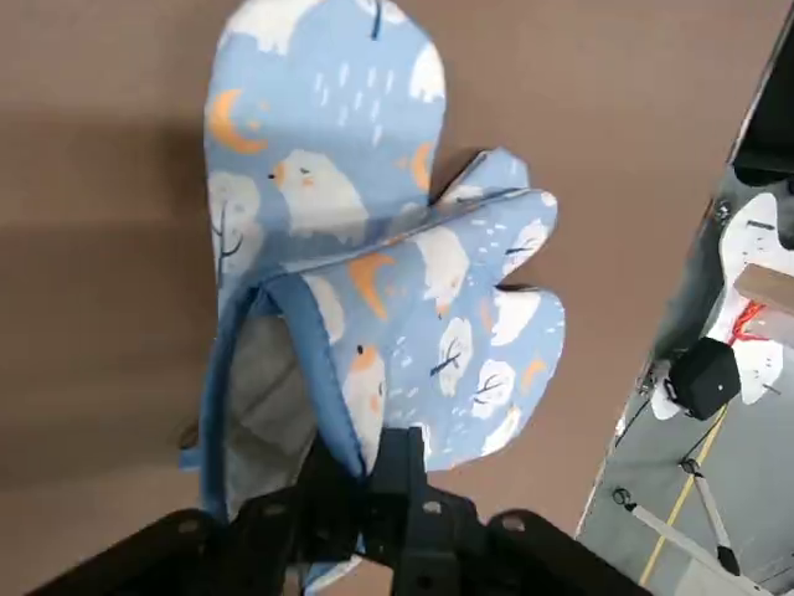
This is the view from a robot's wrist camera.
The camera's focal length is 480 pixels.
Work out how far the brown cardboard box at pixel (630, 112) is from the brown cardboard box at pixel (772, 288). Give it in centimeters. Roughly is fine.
165 cm
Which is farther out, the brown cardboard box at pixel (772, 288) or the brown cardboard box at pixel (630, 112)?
the brown cardboard box at pixel (772, 288)
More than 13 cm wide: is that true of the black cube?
yes
